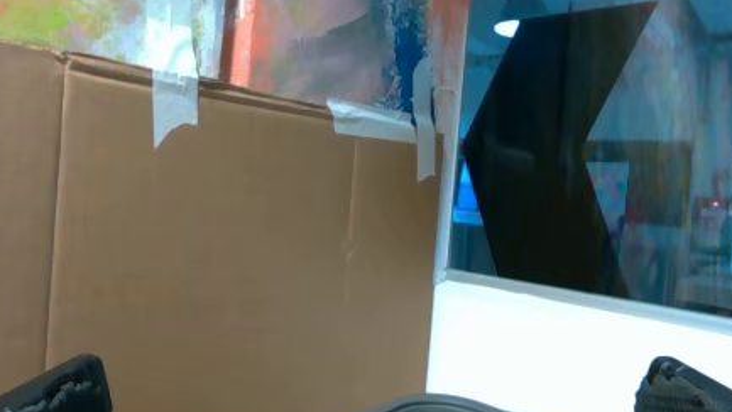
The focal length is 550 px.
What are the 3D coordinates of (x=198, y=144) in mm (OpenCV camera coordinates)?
(-173, -64, 569)

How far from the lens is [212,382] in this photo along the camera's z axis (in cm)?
60.6

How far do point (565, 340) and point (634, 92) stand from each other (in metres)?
0.37

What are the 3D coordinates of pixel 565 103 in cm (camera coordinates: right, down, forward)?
(30.7, -15.8, 84.0)

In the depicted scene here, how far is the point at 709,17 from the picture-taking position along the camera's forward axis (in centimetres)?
71.9

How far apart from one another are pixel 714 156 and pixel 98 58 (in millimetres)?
736

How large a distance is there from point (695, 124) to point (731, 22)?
0.14 metres

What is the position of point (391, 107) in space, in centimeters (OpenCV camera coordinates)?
(3.7, -14.6, 80.8)

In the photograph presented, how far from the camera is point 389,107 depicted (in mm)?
805

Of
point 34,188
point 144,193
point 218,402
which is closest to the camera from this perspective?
point 34,188

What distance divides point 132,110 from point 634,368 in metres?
0.70

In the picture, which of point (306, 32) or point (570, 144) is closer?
point (306, 32)

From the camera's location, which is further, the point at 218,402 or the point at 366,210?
the point at 366,210

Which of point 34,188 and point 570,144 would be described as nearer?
point 34,188

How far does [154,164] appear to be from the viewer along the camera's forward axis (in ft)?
1.75

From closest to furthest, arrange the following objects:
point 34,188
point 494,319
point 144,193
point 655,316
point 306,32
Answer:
point 34,188 < point 144,193 < point 306,32 < point 655,316 < point 494,319

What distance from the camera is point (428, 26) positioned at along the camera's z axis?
860 millimetres

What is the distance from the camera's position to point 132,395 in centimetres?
53.7

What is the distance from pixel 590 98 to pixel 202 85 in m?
0.57

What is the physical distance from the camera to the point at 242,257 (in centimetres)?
62.2

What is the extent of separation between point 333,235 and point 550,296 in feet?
1.16

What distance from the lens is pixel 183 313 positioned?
572 millimetres

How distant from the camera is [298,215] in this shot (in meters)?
0.68
